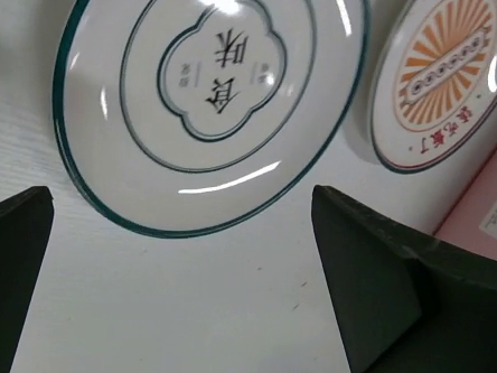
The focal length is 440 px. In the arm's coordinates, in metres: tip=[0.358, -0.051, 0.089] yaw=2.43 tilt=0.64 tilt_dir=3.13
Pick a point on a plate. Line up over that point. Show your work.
Plate: at (208, 63)
Spot straight below the gripper: (106, 119)
Error right in the picture ≈ 0.055 m
Error up in the picture ≈ 0.019 m
Picture right, in the arm's axes = (cos(yaw), sin(yaw)) = (cos(2.43), sin(2.43)) = (-0.757, 0.653)
Picture up, in the arm's axes = (-sin(yaw), cos(yaw)) = (-0.653, -0.757)
Move = error right × picture right + error up × picture up = 0.055 × (-0.757, 0.653) + 0.019 × (-0.653, -0.757) = (-0.054, 0.022) m
New position = tip + move = (0.358, -0.051) + (-0.054, 0.022) = (0.304, -0.029) m
Distance to move = √((-0.054)² + 0.022²) = 0.058 m
Lined up to begin with (within 0.02 m)? 0.058 ≥ 0.02, so no
